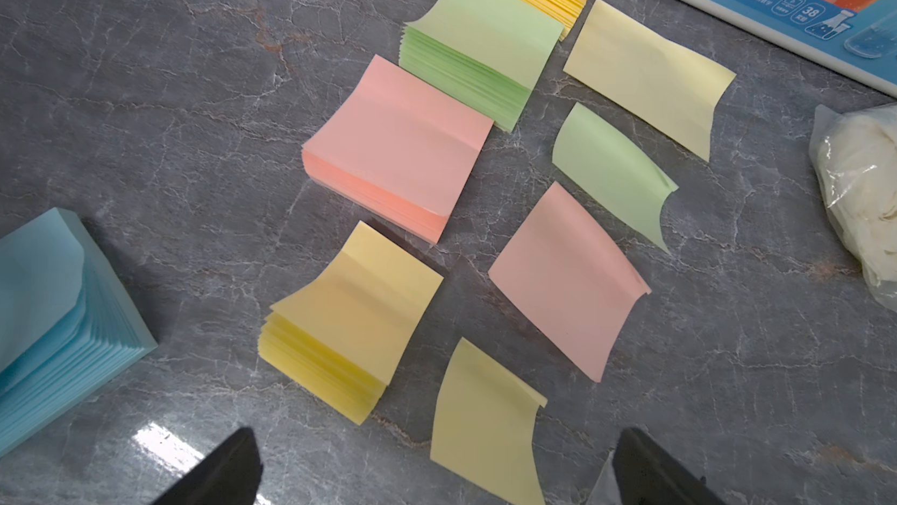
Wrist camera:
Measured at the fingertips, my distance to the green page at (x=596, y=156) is 18.7 cm.
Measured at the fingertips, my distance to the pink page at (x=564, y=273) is 12.9 cm.
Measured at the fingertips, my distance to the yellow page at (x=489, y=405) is 9.7 cm.
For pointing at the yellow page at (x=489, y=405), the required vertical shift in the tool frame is down.
